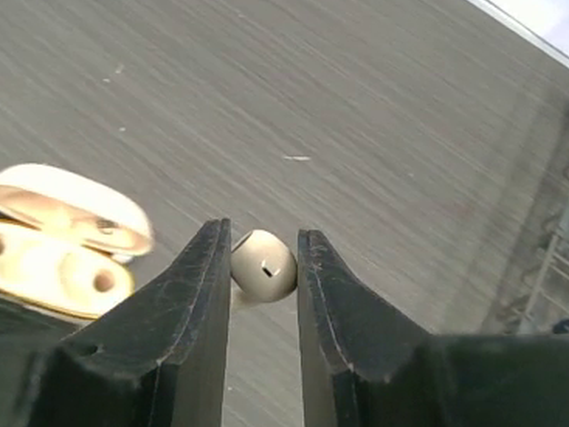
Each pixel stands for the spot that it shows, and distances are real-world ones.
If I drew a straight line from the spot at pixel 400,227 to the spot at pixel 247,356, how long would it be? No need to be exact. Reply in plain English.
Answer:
They're about 0.18 metres apart.
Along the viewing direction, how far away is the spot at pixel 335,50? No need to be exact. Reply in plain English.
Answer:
Close to 0.63 metres.
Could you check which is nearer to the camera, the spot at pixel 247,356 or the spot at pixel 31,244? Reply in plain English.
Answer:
the spot at pixel 31,244
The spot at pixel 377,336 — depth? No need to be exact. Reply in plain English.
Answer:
The depth is 0.08 metres.
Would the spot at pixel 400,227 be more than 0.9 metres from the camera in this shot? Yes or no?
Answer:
no
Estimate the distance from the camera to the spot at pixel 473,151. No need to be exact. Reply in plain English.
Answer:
About 0.61 metres.
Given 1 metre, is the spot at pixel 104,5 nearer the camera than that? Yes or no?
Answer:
yes
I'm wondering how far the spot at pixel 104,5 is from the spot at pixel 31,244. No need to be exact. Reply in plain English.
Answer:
Roughly 0.46 metres.
